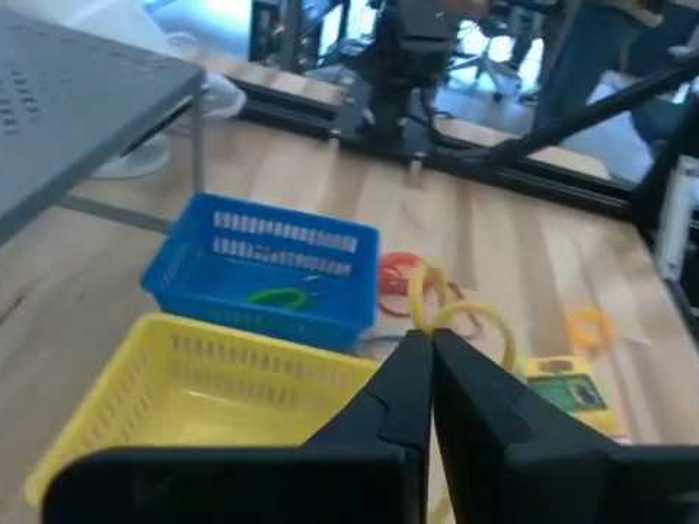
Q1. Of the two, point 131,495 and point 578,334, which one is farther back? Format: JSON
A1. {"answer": "point 578,334"}

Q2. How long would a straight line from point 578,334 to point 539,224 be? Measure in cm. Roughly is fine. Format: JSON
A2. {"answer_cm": 18}

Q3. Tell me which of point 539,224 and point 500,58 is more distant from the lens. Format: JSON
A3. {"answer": "point 500,58"}

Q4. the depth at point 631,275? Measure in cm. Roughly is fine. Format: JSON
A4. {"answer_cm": 52}

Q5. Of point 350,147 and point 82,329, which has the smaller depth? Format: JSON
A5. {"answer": "point 82,329"}

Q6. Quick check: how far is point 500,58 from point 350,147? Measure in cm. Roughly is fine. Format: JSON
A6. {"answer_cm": 314}

